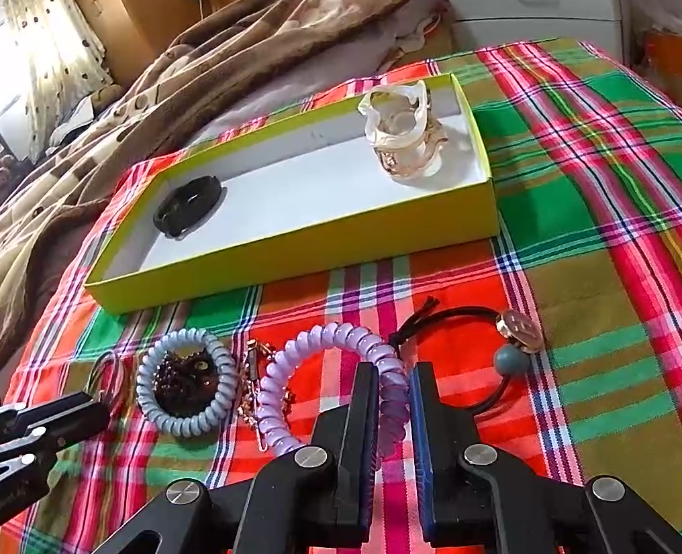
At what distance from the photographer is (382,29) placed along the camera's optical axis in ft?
2.310

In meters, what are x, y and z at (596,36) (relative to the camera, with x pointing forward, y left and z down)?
(0.608, -0.498, -0.490)

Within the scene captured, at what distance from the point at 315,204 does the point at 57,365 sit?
23.4 cm

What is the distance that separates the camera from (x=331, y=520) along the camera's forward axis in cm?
6.9

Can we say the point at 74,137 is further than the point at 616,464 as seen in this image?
Yes

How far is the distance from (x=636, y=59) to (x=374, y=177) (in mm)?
960

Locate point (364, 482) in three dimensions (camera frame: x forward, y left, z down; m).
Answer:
(0.077, -0.004, 0.042)

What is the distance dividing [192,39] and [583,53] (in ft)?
4.603

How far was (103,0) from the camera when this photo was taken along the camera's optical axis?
156.3cm

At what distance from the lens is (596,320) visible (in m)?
0.142

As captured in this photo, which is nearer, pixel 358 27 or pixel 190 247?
pixel 190 247

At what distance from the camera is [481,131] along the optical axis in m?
0.267

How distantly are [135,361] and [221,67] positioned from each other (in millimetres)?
591

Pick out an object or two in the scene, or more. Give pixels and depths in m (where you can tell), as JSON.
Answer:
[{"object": "blue coil tie", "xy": [186, 381]}, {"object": "black watch band", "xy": [188, 206]}, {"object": "yellow-green tray", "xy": [284, 250], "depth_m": 0.210}, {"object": "lilac coil hair tie", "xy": [325, 377]}]

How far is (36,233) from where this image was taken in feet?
2.126

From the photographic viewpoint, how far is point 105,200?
0.540m

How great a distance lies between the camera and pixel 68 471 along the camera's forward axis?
0.635 ft

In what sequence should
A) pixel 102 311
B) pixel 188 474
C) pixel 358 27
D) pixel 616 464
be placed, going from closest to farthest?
pixel 616 464 → pixel 188 474 → pixel 102 311 → pixel 358 27
